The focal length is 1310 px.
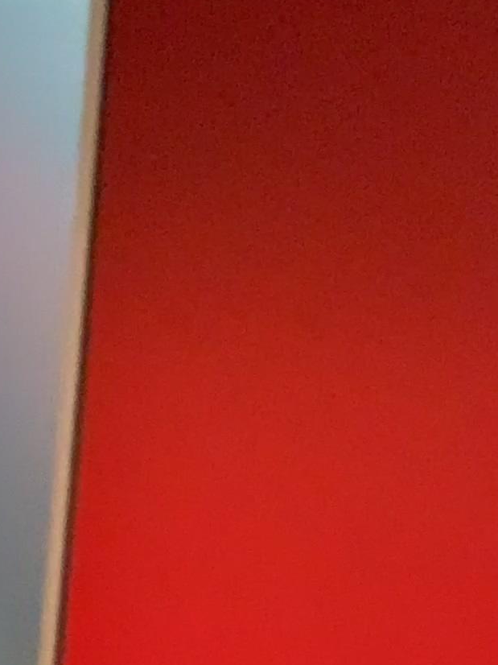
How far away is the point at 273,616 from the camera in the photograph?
2.25 ft

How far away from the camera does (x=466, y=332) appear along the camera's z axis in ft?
1.94

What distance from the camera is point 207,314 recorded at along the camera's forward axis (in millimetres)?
723

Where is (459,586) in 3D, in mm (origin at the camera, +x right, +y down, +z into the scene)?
(95, 114, 594)

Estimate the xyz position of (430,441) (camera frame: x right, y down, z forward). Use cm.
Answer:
(8, 5, 61)

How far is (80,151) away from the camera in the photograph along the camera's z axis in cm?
81

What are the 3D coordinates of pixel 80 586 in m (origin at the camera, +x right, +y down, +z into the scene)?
(-0.10, 0.16, 0.82)

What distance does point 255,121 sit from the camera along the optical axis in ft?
2.27

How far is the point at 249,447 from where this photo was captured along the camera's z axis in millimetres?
699

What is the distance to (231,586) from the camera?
2.33ft

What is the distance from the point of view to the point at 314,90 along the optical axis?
0.66 meters

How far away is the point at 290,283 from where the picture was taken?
674 mm
